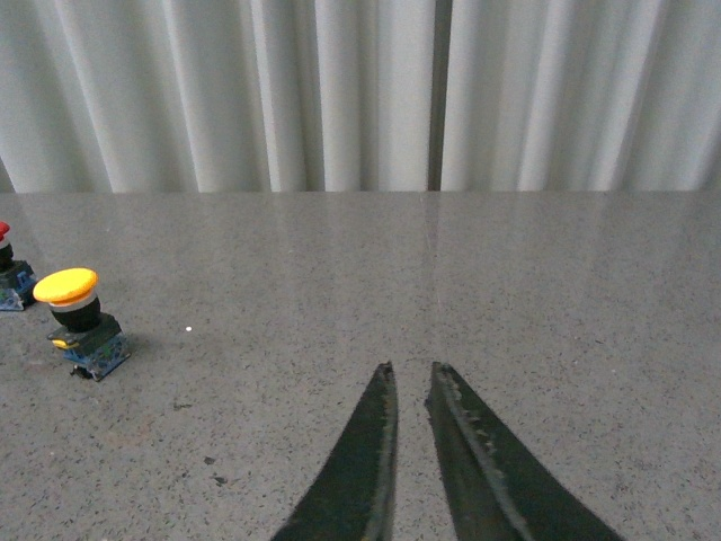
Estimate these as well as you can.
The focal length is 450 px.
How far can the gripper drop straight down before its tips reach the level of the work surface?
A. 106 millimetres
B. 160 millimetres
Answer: B
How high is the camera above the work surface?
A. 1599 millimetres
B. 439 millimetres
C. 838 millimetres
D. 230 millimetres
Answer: D
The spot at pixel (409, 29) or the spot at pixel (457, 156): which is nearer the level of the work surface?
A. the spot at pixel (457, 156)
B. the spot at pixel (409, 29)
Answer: A
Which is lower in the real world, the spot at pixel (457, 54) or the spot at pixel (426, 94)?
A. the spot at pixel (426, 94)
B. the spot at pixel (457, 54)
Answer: A
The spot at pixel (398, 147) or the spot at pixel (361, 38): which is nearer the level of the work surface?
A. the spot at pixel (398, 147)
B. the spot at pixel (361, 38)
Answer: A
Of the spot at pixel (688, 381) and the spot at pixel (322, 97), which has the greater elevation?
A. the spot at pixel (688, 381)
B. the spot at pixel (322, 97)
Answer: B
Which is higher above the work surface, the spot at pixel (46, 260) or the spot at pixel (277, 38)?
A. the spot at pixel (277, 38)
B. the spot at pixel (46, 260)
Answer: A
